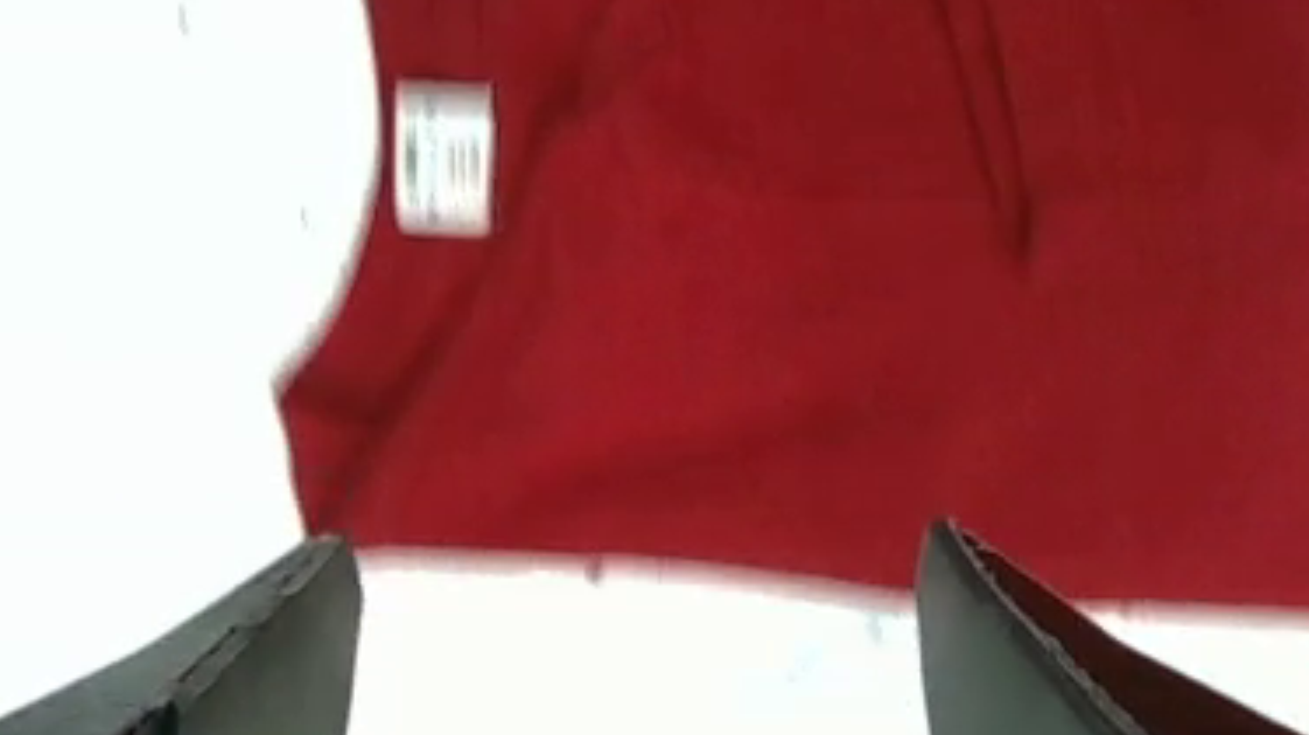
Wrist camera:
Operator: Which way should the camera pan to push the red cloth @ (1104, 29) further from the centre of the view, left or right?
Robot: left
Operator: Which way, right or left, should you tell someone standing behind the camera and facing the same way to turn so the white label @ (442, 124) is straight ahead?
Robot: left
